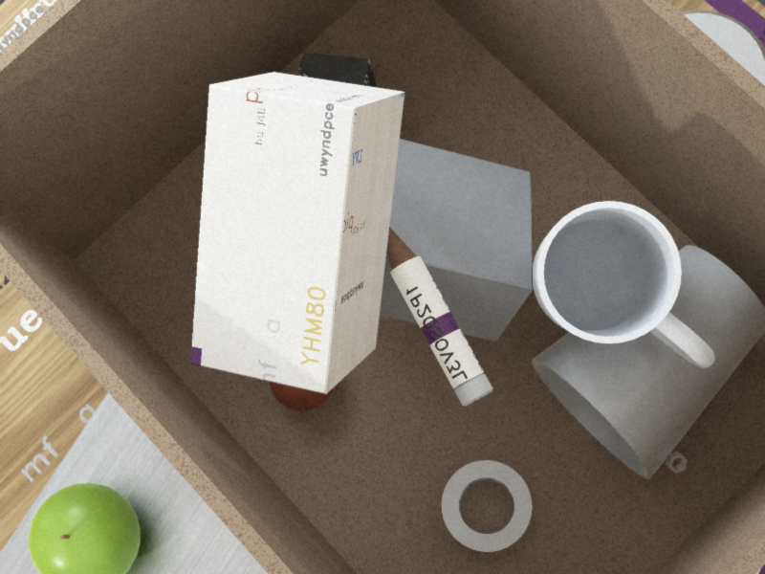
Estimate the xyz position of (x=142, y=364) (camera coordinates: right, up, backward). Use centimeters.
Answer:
(-12.6, -4.1, -63.8)

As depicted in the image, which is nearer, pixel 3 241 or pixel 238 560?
pixel 3 241

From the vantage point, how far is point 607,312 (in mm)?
646

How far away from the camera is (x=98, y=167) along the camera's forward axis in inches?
27.73

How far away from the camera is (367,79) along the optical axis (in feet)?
2.33

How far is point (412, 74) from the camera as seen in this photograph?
0.78 meters

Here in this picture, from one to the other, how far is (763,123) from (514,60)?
23.7cm

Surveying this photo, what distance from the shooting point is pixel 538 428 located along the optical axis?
2.367 feet

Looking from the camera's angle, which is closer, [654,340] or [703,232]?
[654,340]

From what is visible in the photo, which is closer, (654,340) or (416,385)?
(654,340)

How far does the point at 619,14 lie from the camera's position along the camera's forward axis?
22.65 inches

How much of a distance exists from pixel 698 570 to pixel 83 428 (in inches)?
15.17

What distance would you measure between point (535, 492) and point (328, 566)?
0.15 m

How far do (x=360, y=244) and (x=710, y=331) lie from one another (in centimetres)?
21.2

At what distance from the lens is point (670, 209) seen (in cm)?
72.6

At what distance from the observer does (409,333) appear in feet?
2.43

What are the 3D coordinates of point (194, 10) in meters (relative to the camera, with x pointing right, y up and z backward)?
(-0.101, 0.149, -0.652)
